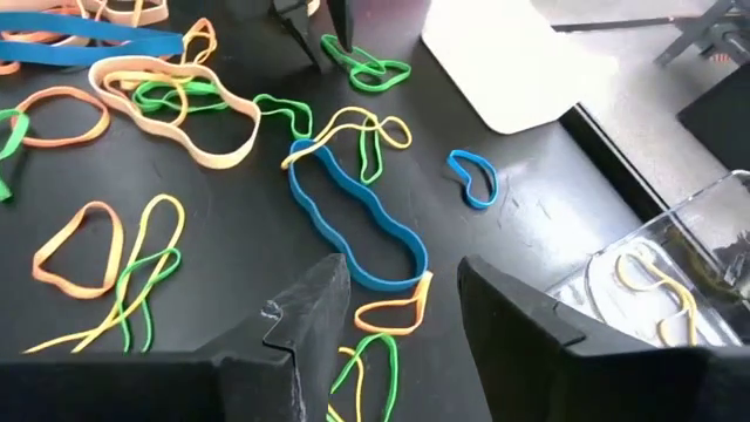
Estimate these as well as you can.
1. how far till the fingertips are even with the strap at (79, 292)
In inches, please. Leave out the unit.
4.0
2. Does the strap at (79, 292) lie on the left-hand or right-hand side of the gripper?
left
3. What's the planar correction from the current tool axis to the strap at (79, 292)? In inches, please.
left: 7.5, then down: 2.9
